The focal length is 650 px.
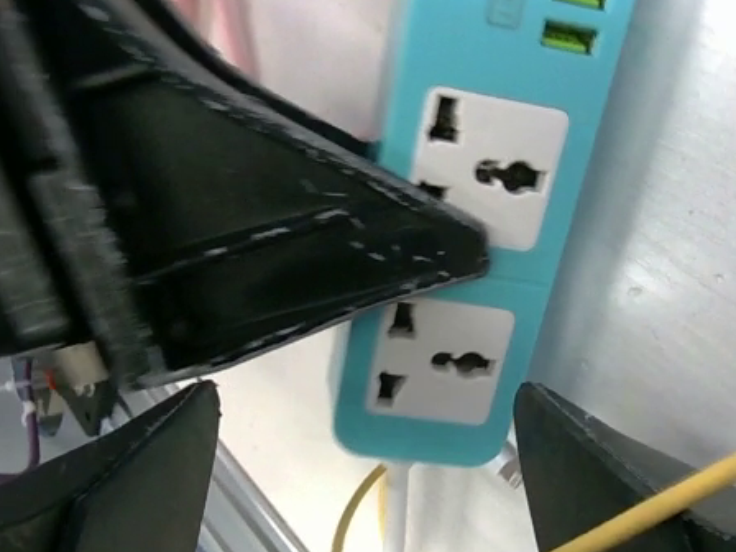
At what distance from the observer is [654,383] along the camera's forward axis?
167 mm

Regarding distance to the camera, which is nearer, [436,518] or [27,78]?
[27,78]

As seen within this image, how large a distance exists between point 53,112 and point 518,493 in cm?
16.4

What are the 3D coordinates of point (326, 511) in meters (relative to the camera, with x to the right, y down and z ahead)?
(-0.017, 0.098, 0.263)

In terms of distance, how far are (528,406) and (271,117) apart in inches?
3.21

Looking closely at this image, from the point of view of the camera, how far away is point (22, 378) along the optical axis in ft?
1.49

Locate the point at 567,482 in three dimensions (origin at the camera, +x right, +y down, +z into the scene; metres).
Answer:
(0.034, 0.035, 0.108)

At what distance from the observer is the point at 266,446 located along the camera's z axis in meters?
0.29

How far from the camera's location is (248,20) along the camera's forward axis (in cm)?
27.2

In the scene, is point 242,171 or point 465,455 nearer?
point 242,171

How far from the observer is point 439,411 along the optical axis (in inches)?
6.81

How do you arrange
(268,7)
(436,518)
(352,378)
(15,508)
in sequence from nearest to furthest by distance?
(15,508) < (352,378) < (436,518) < (268,7)

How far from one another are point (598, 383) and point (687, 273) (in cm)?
3.9

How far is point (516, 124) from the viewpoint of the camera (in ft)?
0.50

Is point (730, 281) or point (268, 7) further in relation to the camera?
point (268, 7)

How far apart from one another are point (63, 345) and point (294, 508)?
171 mm

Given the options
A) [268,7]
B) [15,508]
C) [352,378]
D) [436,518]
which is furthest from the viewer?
[268,7]

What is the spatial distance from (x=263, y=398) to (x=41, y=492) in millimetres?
205

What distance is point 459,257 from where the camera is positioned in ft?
0.50

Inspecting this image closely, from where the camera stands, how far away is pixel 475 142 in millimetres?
154

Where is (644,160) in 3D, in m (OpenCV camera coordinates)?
(0.070, -0.029, 0.166)

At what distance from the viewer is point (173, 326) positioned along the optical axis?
0.466 ft

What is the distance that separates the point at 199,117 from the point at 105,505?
0.255 ft
